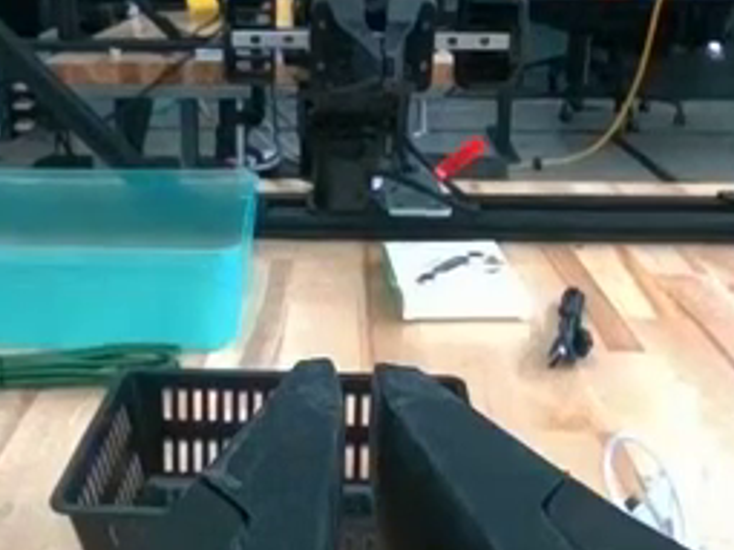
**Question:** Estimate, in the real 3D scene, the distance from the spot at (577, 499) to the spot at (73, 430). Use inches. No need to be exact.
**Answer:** approx. 17 in

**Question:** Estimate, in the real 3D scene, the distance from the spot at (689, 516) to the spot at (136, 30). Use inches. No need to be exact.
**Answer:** approx. 71 in

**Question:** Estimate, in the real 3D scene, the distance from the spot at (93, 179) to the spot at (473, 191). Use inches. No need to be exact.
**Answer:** approx. 13 in

